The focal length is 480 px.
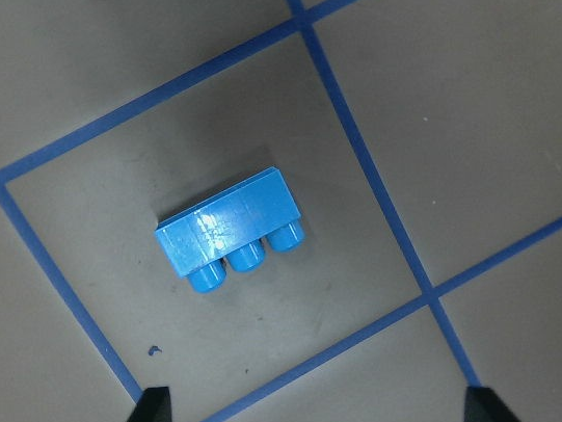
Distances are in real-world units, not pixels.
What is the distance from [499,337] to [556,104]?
19.4 cm

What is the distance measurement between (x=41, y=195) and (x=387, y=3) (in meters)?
0.284

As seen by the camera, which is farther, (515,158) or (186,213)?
(515,158)

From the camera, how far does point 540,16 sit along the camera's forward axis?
374 mm

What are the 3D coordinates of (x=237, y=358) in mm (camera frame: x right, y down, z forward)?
(-34, 113, 368)

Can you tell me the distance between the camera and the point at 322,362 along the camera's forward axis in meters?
0.377

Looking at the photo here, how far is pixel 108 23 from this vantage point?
0.331 m

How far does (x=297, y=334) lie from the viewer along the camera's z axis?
0.372 meters

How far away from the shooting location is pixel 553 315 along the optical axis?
1.319ft

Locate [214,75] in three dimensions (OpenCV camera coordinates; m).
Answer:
(-0.047, -0.096, 0.344)

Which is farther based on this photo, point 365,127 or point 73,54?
point 365,127

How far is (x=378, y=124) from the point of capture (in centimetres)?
36.5

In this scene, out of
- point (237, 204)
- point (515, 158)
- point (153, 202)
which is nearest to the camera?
point (237, 204)

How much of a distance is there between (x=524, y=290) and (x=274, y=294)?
0.208 metres

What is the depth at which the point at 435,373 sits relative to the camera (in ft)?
1.286

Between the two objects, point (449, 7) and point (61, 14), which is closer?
point (61, 14)

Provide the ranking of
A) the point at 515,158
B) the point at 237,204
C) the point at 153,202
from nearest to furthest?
1. the point at 237,204
2. the point at 153,202
3. the point at 515,158

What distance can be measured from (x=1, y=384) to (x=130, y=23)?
273 millimetres

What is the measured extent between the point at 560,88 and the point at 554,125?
2.9 cm

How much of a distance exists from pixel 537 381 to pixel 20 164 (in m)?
0.443

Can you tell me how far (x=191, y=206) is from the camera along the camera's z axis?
0.352 meters

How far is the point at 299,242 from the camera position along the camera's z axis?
1.124 ft

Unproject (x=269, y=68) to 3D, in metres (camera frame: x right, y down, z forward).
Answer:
(-0.008, -0.103, 0.349)
